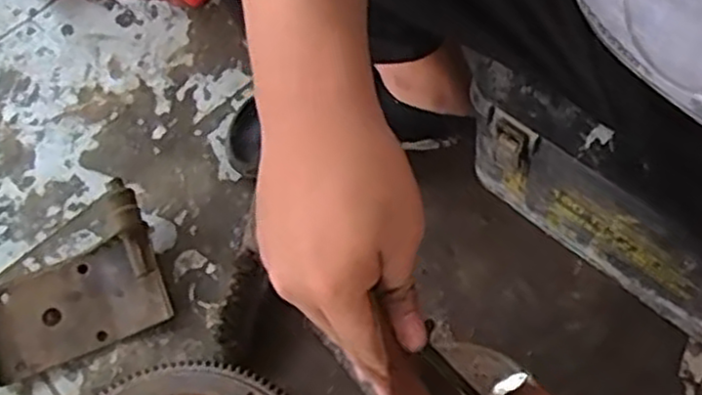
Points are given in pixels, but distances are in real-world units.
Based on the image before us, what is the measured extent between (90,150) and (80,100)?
0.233 feet

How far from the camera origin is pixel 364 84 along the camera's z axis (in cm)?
35.2

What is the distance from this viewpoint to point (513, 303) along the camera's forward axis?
769mm

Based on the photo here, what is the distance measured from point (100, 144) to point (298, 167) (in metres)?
0.630

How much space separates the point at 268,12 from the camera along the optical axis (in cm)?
36.0

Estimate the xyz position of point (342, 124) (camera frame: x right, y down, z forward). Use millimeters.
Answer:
(-4, -34, 347)

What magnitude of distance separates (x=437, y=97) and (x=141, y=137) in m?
0.382

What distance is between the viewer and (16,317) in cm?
82.7

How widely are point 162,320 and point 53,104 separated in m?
0.323

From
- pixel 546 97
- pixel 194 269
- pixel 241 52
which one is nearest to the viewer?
pixel 546 97

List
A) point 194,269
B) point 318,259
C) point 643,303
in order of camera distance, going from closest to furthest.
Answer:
point 318,259, point 643,303, point 194,269

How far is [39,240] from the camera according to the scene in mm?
885

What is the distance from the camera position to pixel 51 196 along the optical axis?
90.1 centimetres

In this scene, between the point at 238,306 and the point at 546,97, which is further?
the point at 238,306

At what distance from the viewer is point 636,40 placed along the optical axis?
40.0 cm

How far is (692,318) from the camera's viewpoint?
2.299 ft

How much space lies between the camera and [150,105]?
922mm

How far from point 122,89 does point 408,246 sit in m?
0.678

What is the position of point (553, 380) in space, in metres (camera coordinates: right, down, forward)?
(0.203, 0.183, 0.748)

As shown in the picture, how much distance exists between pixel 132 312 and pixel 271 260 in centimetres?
50.3

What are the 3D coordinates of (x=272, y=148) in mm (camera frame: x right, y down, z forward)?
(-39, -25, 374)

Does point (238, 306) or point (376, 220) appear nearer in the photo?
point (376, 220)

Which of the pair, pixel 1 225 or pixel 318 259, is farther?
pixel 1 225
